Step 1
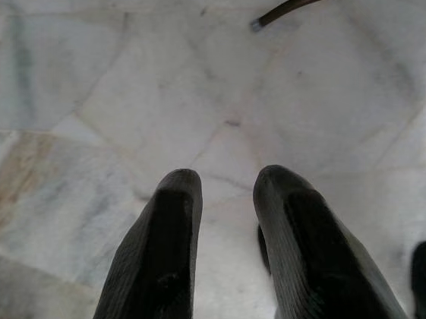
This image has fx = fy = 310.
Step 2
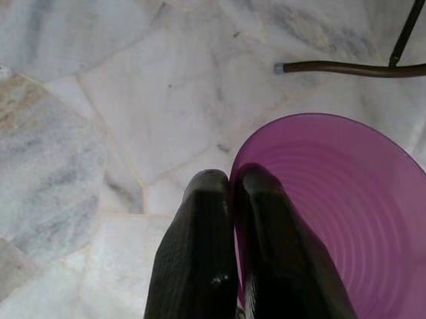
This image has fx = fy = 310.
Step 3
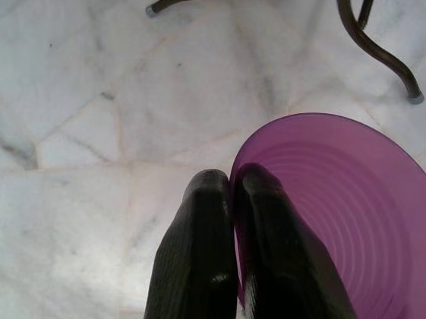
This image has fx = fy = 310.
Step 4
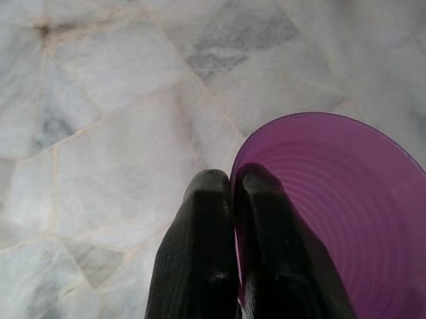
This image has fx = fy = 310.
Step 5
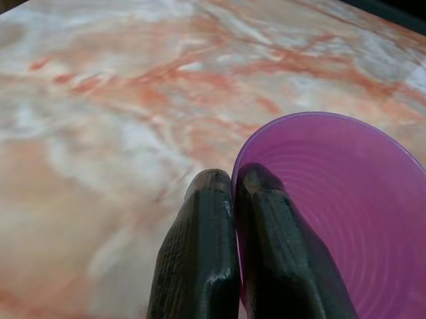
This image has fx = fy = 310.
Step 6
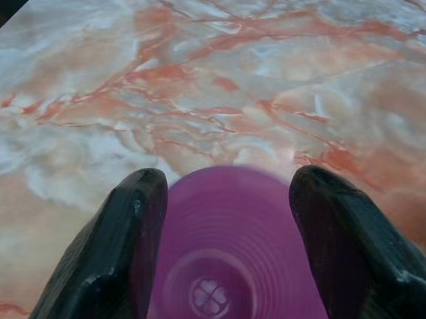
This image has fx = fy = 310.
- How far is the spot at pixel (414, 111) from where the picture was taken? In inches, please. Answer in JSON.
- {"estimate_in": 12.0}
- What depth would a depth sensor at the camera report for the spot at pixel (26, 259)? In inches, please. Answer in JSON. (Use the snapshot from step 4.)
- {"estimate_in": 26.2}
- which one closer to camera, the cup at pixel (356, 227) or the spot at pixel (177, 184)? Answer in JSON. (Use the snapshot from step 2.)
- {"estimate": "cup at pixel (356, 227)"}
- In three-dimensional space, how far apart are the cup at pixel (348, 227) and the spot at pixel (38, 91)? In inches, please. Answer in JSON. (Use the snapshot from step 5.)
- {"estimate_in": 8.5}
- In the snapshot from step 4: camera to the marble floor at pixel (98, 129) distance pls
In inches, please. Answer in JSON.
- {"estimate_in": 27.4}
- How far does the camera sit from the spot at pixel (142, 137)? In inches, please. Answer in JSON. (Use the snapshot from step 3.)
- {"estimate_in": 26.9}
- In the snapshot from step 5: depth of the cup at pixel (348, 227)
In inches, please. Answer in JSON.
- {"estimate_in": 5.2}
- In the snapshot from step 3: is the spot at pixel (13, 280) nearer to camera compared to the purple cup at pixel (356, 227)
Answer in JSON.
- {"estimate": false}
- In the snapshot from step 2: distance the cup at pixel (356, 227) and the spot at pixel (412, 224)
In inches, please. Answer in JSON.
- {"estimate_in": 0.8}
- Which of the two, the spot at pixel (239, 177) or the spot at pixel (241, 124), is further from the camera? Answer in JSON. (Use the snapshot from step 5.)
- {"estimate": "spot at pixel (241, 124)"}
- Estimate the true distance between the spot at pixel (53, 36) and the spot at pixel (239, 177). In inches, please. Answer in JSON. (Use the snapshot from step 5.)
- {"estimate_in": 10.0}
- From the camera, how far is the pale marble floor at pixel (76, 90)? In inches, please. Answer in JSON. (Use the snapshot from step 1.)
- {"estimate_in": 32.2}
